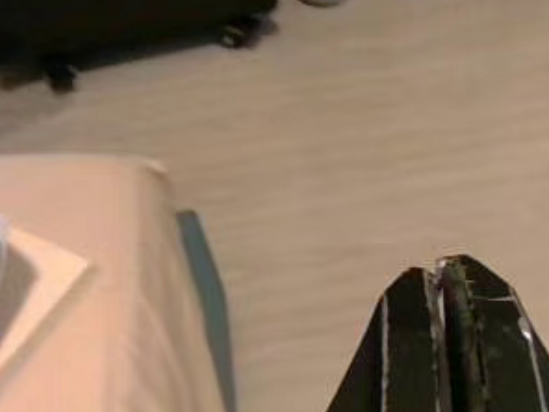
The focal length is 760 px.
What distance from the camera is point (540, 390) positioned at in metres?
0.07

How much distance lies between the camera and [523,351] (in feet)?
0.26

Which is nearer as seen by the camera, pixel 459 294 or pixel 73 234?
pixel 459 294

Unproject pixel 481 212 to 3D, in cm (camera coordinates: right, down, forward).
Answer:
(29.3, 1.0, 106.8)

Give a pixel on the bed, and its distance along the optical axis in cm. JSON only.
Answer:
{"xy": [108, 381], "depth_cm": 54.9}

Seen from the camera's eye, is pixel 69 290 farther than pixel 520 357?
Yes

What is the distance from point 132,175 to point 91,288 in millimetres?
124

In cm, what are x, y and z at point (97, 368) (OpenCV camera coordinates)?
(-12.0, 11.2, 55.6)

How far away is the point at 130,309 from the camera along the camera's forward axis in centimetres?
59.4

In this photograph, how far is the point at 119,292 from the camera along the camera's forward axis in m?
0.60

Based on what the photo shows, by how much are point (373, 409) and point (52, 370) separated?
1.681ft

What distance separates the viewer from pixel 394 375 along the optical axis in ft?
0.26

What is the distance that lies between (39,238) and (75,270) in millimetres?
51

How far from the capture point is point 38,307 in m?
0.58

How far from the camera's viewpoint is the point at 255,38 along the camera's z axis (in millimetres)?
1374

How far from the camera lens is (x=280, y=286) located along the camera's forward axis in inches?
40.67
